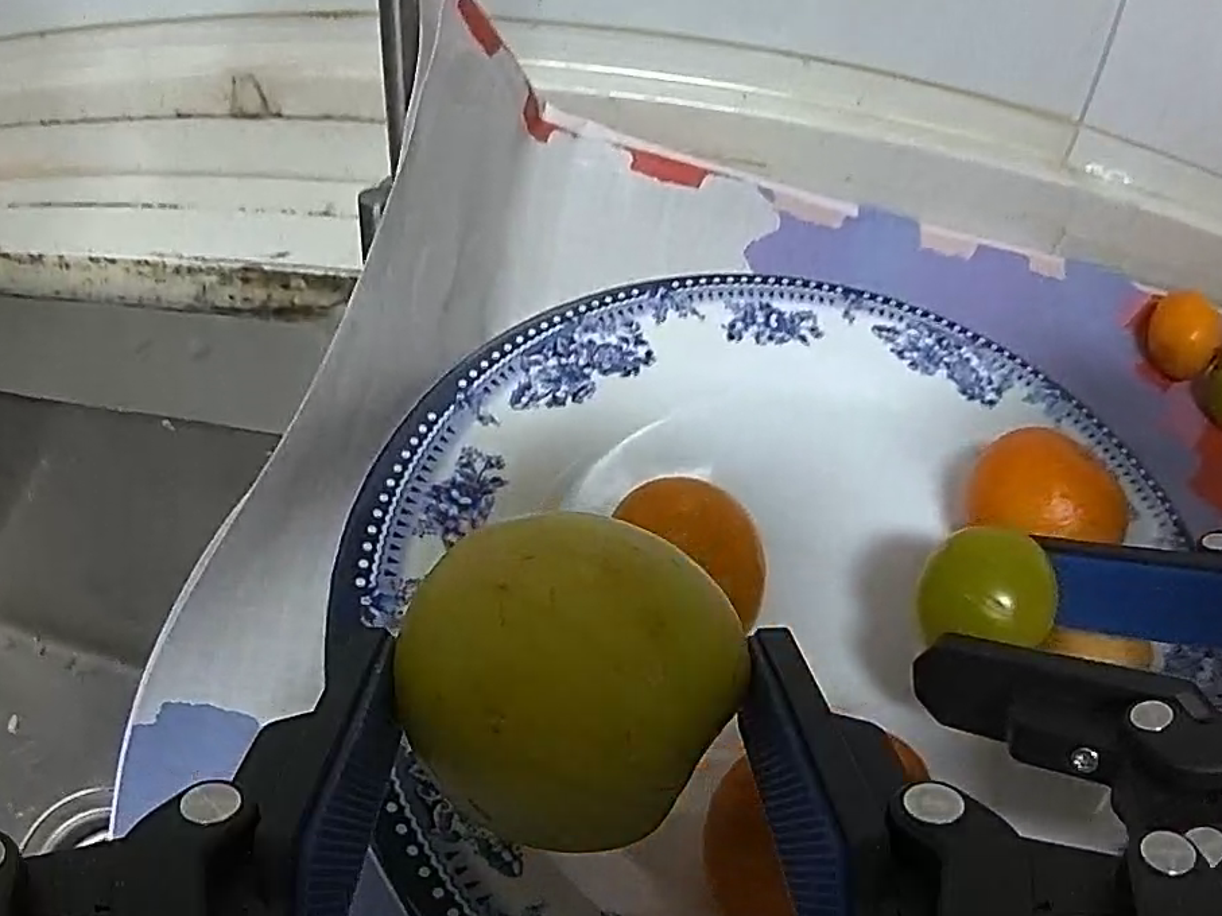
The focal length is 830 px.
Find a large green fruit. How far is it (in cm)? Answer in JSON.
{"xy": [567, 666], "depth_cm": 9.6}
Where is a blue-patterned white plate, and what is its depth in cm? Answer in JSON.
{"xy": [845, 411], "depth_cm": 21.8}
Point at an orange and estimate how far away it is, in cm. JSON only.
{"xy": [1039, 484], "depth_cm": 16.5}
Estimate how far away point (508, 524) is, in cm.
11.5
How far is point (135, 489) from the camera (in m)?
0.255
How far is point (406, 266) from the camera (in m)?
0.180
